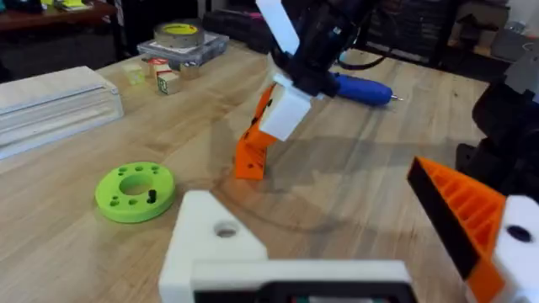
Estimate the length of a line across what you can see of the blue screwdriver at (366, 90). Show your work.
Real size ≈ 4.6 cm
Edges: (363, 103), (369, 80)
Size in the image = sqrt((369 - 363)^2 + (103 - 80)^2) = 24 px
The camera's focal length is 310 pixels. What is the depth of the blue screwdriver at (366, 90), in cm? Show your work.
Distance = focal length * real size / size in the image = 310 * 4.6 / 24 = 59.4 cm
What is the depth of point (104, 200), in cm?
34.2
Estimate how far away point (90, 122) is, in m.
0.475
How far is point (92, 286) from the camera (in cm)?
28.4
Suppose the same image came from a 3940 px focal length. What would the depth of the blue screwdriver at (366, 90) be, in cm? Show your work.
Distance = focal length * real size / size in the image = 3940 * 4.6 / 24 = 755.2 cm
